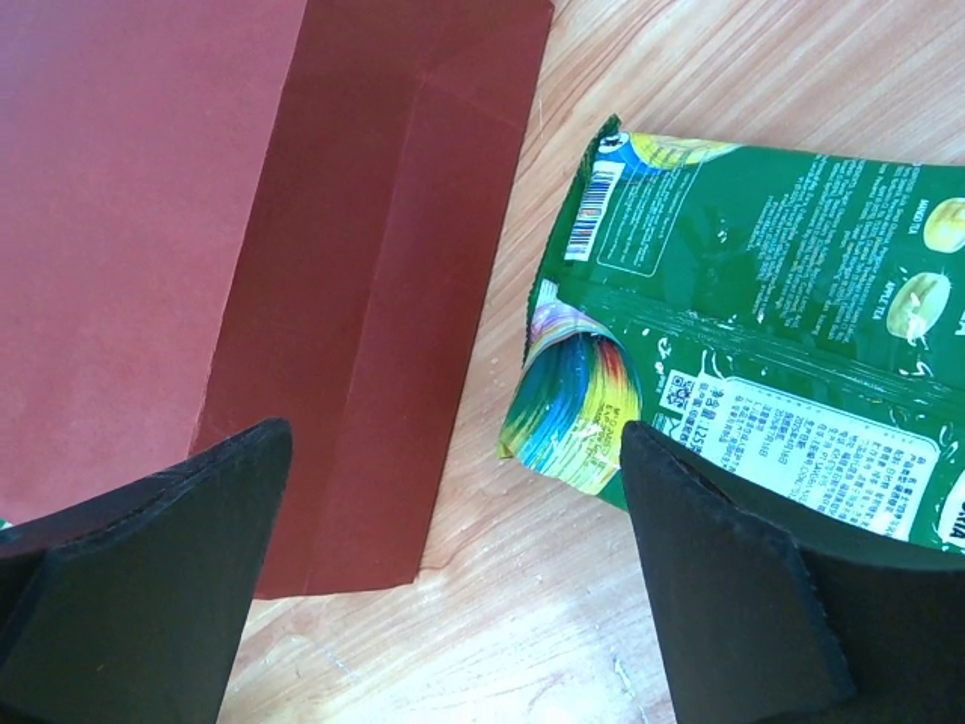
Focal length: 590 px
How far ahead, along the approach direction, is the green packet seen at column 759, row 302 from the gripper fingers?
1.6 inches
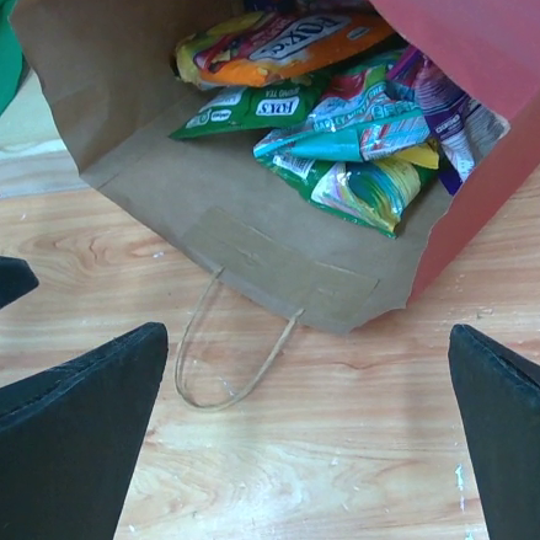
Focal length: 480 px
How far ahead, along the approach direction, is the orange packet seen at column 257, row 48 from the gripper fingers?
10.6 inches
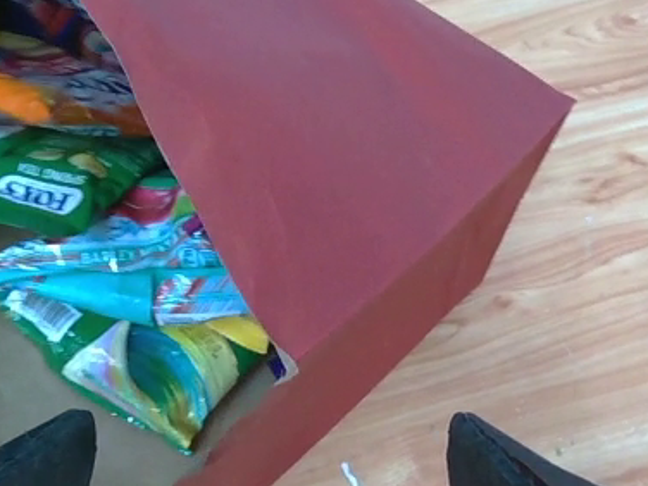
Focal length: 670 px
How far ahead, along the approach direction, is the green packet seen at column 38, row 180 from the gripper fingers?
6.2 inches
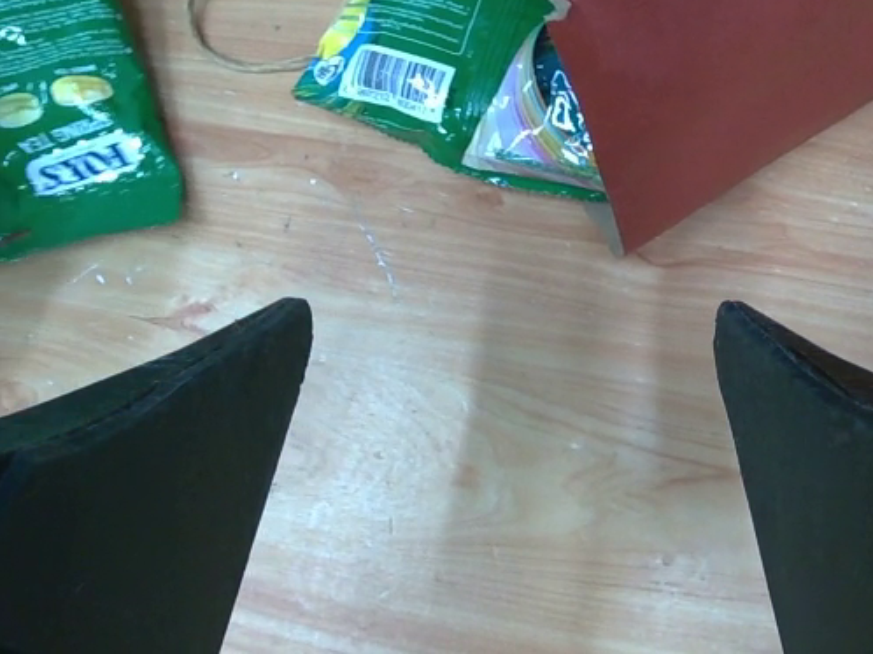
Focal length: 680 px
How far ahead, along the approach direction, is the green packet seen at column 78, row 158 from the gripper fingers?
3.4 inches
